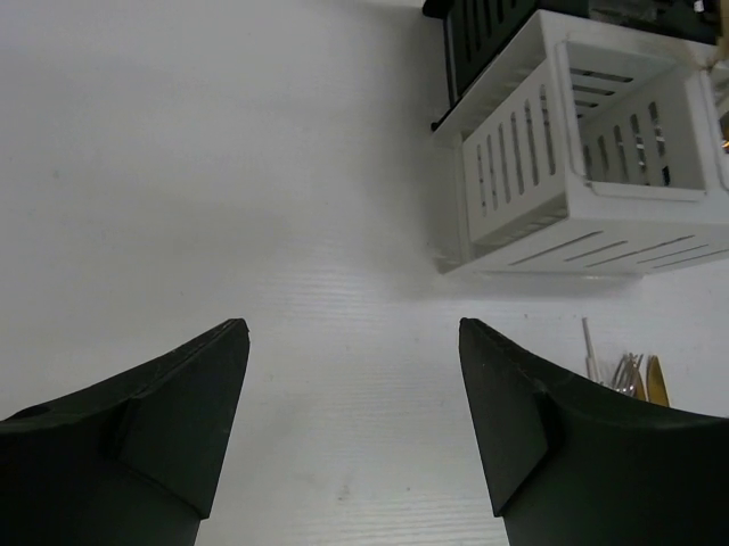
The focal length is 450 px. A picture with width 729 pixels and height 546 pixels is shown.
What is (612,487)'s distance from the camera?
5.8 cm

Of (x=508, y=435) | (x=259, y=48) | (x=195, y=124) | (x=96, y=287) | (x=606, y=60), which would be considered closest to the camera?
(x=508, y=435)

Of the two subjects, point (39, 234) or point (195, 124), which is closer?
point (39, 234)

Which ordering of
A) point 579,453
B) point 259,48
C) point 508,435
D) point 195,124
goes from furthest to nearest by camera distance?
point 259,48 → point 195,124 → point 508,435 → point 579,453

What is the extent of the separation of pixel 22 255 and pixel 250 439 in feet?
0.542

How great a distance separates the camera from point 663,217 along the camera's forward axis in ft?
0.691

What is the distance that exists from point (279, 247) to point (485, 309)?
0.500 ft

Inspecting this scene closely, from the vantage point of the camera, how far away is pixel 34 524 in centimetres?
6.0

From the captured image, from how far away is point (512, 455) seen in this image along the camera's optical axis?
0.095 meters

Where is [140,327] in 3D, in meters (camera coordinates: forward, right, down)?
(0.257, -0.132, 0.028)

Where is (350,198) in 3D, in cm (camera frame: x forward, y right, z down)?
(30.7, -1.2, -5.6)

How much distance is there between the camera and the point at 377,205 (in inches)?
12.30

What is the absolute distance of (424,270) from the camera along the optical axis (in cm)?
31.4

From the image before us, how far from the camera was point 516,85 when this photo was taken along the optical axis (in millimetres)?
258

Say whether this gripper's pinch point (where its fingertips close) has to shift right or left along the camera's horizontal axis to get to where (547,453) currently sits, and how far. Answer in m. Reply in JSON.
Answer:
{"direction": "right", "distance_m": 0.036}

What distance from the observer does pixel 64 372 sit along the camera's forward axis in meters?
0.242

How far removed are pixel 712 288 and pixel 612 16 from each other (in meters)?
0.281

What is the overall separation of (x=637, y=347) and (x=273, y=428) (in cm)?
28.9

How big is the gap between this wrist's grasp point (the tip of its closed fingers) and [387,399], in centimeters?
15.6

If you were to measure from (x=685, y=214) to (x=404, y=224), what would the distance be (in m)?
0.164

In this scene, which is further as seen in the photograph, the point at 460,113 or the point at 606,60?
the point at 460,113

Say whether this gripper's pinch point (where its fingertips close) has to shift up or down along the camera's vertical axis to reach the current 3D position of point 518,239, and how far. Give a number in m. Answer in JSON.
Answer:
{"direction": "up", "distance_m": 0.039}

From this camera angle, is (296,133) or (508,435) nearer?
(508,435)

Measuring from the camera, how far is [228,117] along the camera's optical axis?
293 millimetres

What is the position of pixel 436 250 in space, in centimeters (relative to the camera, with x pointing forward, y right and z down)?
(31.9, 4.9, -2.0)

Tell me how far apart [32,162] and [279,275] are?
0.156m

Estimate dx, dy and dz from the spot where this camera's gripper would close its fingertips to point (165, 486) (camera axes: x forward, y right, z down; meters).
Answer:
(-0.058, -0.036, 0.027)
